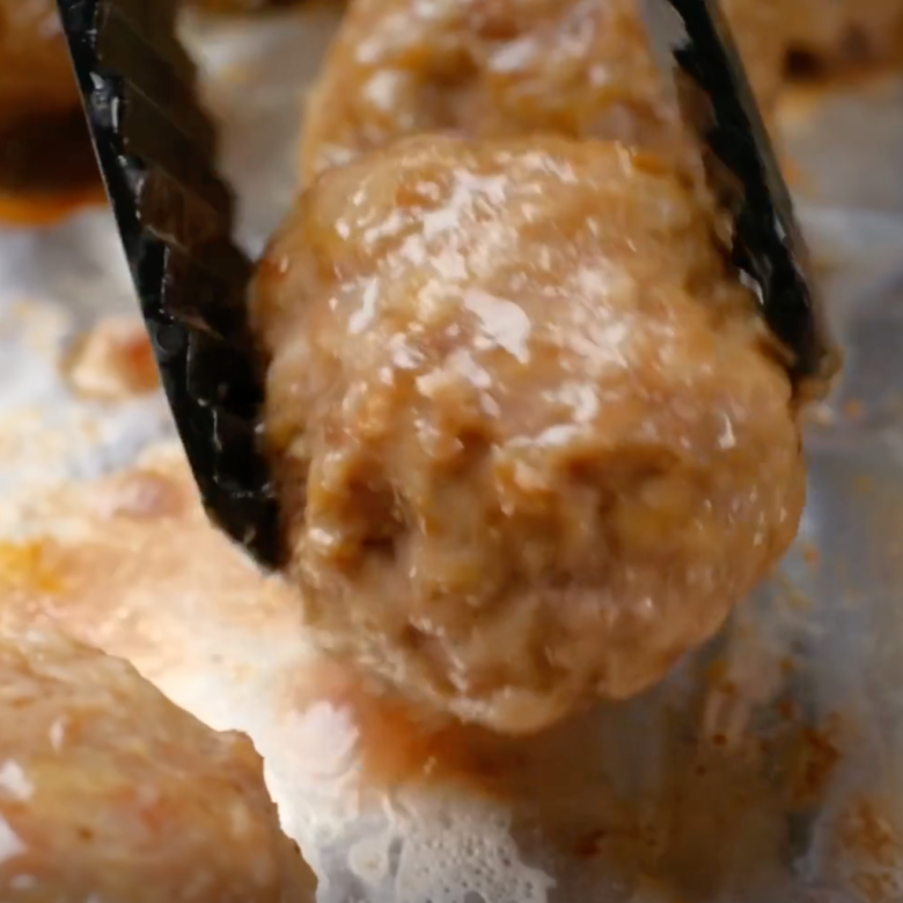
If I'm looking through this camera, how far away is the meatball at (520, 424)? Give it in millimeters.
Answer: 147mm.
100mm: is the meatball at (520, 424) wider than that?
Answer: No.
